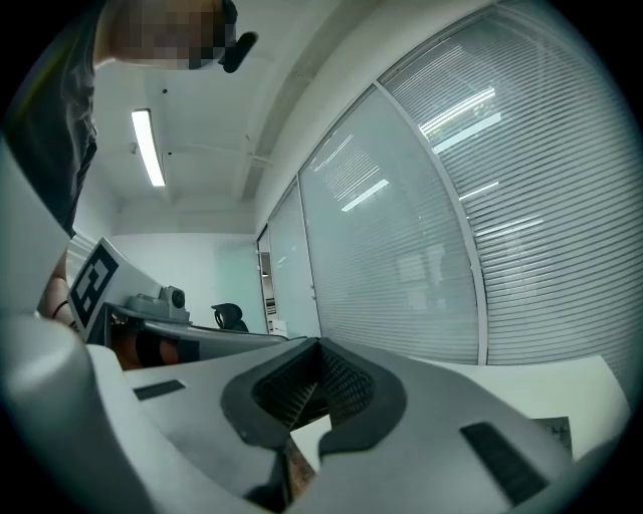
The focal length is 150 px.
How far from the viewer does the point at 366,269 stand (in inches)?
31.73

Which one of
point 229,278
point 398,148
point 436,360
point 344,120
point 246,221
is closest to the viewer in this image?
point 436,360

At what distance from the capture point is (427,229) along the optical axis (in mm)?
540

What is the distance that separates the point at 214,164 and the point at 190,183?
2.610 feet

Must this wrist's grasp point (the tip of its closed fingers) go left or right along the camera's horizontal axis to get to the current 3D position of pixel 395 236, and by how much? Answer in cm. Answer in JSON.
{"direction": "right", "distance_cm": 34.8}

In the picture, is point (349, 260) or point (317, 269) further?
point (317, 269)

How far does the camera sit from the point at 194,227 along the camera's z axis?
2.585 meters

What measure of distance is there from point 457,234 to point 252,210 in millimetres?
3550

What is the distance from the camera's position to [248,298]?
2661 mm

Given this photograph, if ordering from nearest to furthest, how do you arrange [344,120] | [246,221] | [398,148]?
[398,148]
[344,120]
[246,221]

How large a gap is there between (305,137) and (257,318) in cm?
289.9

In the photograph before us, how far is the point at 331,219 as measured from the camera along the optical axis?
3.389 ft

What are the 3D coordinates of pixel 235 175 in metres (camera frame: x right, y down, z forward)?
(-1.737, -1.714, 2.572)

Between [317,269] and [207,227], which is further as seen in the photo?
[207,227]

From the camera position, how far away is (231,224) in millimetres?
2903

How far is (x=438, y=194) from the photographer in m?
0.485

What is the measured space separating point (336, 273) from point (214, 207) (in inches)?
130.85

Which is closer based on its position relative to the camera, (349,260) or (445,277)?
(445,277)

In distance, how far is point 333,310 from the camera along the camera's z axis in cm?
103.9

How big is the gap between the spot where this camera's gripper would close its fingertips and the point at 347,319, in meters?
0.898

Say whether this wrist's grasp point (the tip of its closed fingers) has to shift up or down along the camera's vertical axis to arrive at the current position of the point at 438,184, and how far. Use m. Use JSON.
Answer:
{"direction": "up", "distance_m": 0.356}

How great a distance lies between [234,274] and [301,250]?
6.624ft

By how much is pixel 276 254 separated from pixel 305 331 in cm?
104.5

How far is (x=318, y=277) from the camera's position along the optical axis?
1.170m

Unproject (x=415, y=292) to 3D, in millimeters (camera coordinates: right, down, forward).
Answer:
(403, 140, 588)

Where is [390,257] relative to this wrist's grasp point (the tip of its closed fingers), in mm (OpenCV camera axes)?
(332, -66, 580)

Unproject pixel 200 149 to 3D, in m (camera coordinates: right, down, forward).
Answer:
(-2.093, -1.919, 1.836)
